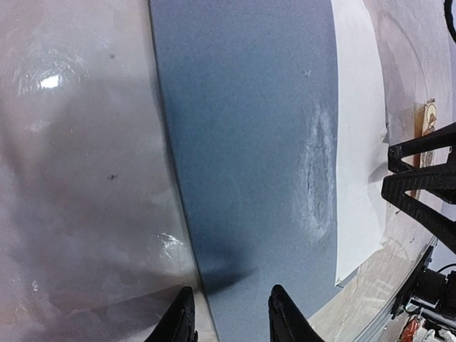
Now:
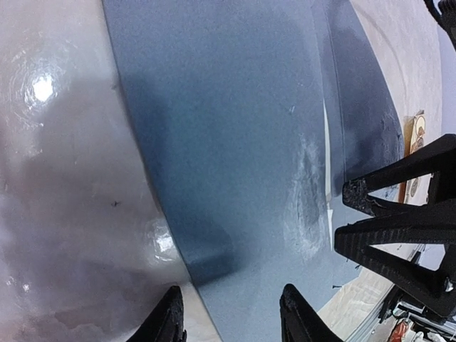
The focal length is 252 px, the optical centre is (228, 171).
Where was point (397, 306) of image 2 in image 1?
[410, 301]
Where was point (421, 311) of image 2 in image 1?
[434, 306]
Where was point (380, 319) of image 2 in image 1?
[392, 315]
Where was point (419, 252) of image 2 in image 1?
[431, 247]
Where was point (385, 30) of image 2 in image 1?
[392, 15]
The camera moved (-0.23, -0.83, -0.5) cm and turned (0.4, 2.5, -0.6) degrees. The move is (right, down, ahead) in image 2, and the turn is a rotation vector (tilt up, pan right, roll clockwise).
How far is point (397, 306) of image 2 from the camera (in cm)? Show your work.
In image 1: (410, 301)
Lens distortion: too large to triangulate
Depth by eye: about 35.9 cm
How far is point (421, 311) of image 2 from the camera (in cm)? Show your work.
In image 1: (434, 306)
Lens distortion: too large to triangulate
Depth by eye: about 33.7 cm
